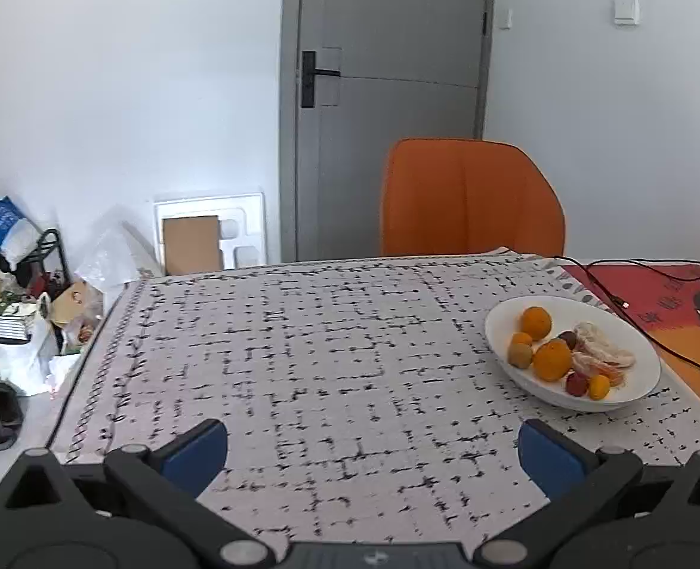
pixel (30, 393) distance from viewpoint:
139.8 cm
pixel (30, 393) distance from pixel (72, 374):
142.2 cm
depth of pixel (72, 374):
41.3 cm
